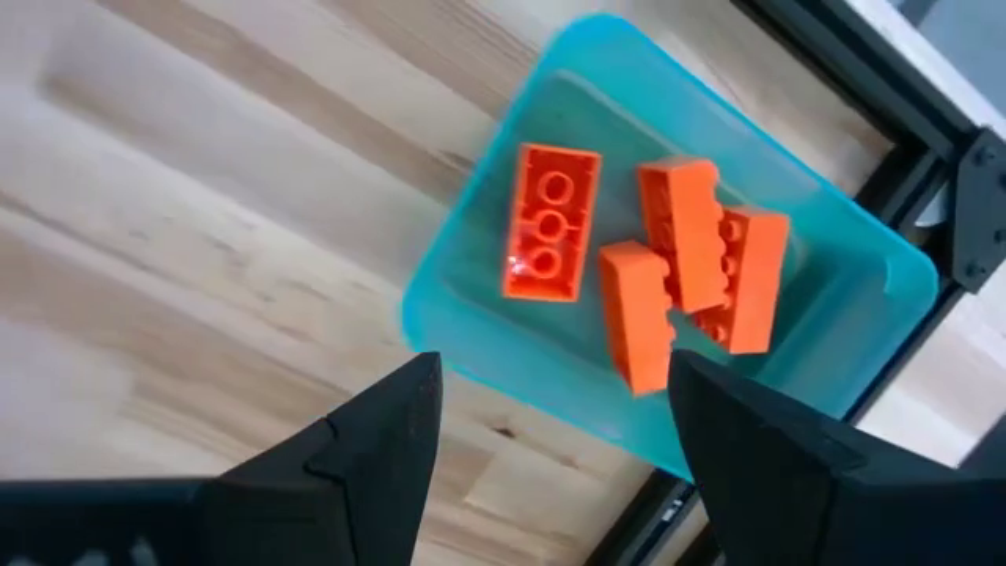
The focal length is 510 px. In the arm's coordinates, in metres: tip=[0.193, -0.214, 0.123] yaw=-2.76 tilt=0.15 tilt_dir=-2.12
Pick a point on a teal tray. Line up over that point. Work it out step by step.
Teal tray: pixel (473, 283)
Spot straight below the gripper: (506, 255)
Offset right in the picture ≈ -0.013 m
Offset up in the picture ≈ -0.019 m
Picture right, in the arm's axes = (cos(yaw), sin(yaw)) = (cos(-2.76), sin(-2.76)) = (-0.928, -0.372)
Picture up, in the arm's axes = (-sin(yaw), cos(yaw)) = (0.372, -0.928)
Move = offset right × picture right + offset up × picture up = -0.013 × (-0.928, -0.372) + (-0.019) × (0.372, -0.928) = (0.005, 0.022) m
New position = tip + move = (0.193, -0.214) + (0.005, 0.022) = (0.198, -0.192) m
Distance to move = √(0.005² + 0.022²) = 0.023 m
Lined up before moving (within 0.02 m)? 0.023 ≥ 0.02, so no
